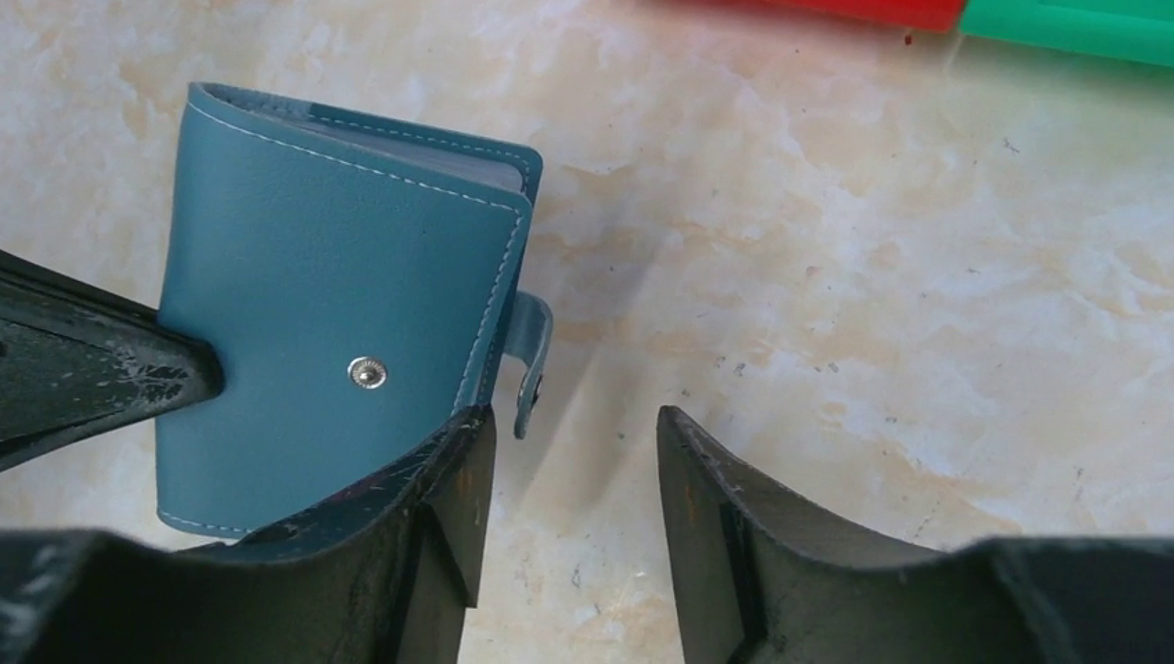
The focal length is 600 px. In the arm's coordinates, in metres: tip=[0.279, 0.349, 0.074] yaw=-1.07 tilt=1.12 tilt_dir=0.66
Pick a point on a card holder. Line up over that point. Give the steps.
Card holder: pixel (352, 213)
Going straight down, the gripper lands at: (626, 434)
Gap right in the image ≈ -0.032 m
Gap up in the image ≈ 0.038 m
Image right, in the arm's axes = (cos(yaw), sin(yaw)) = (cos(-1.07), sin(-1.07)) = (0.480, -0.877)
Image up, in the arm's axes = (-sin(yaw), cos(yaw)) = (0.877, 0.480)
Move = gap right × image right + gap up × image up = -0.032 × (0.480, -0.877) + 0.038 × (0.877, 0.480) = (0.018, 0.046) m
Goal = tip + move = (0.279, 0.349) + (0.018, 0.046) = (0.297, 0.395) m
Length of the move = √(0.018² + 0.046²) = 0.049 m
Lined up to begin with (within 0.02 m)? 0.049 ≥ 0.02, so no
